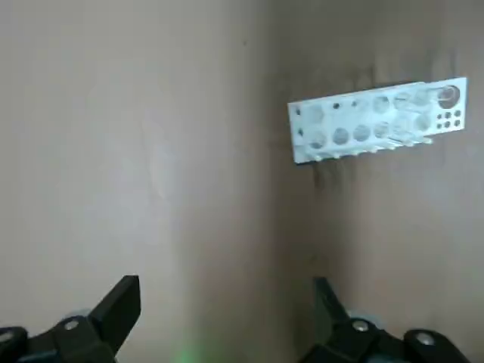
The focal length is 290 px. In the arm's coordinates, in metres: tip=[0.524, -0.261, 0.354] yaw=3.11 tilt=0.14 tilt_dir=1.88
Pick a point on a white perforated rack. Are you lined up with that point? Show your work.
White perforated rack: pixel (390, 117)
Where the gripper would land: (231, 161)
Gap right in the picture: about 0.216 m
Gap up in the picture: about 0.075 m
Picture right, in the arm's axes = (cos(yaw), sin(yaw)) = (cos(3.11), sin(3.11)) = (-1.000, 0.032)
Picture up, in the arm's axes = (-sin(yaw), cos(yaw)) = (-0.032, -1.000)
Move = gap right * picture right + gap up * picture up = 0.216 * (-1.000, 0.032) + 0.075 * (-0.032, -1.000) = (-0.218, -0.068) m
Target = tip + move = (0.524, -0.261) + (-0.218, -0.068) = (0.306, -0.329) m
Distance to move = sqrt((-0.218)^2 + (-0.068)^2) = 0.228 m
Lined up (within 0.02 m)? 0.228 >= 0.02, so no
